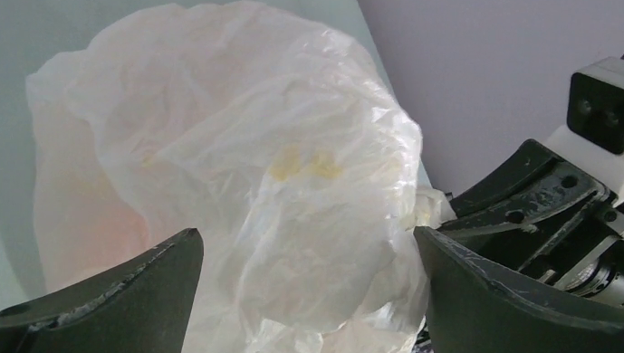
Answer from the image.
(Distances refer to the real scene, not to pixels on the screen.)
<question>Next, the distance between the point at 388,41 and the point at 308,264. Roughly is fine.</question>
<answer>roughly 732 mm</answer>
<question>Calculate the distance from the point at 465,330 to the point at 466,295. Roughly is fine.</question>
<answer>roughly 10 mm</answer>
<question>Let me know the depth of the point at 466,295. Roughly is fine.</question>
<answer>roughly 99 mm</answer>
<question>Distance from the point at 552,20 to the point at 425,178? Roughly is fine.</question>
<answer>roughly 328 mm</answer>
